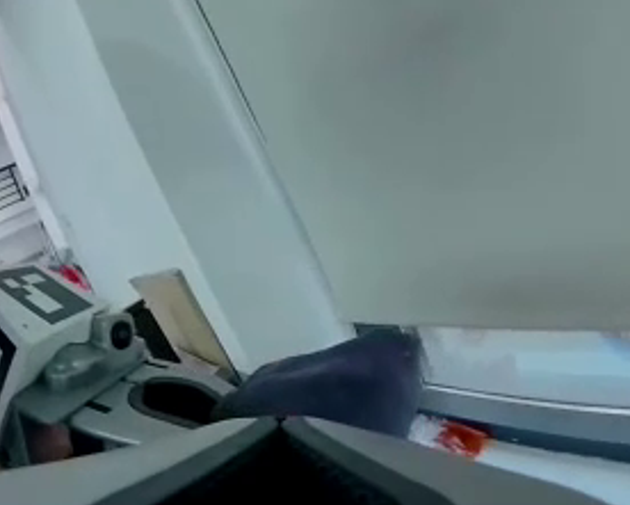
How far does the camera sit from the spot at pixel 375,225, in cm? 56.6 centimeters from the camera.
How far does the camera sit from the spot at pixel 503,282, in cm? 44.6 centimeters from the camera.
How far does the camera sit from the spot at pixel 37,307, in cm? 14.4 centimeters from the camera.
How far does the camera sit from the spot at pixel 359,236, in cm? 60.1 centimeters from the camera.
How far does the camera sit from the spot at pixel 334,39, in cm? 45.9 centimeters from the camera.
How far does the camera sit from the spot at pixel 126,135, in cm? 55.6 centimeters from the camera.
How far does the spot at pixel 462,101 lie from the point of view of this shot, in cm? Its depth is about 38.5 centimeters.
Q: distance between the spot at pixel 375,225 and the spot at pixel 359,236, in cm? About 4.5 centimeters, straight-line.
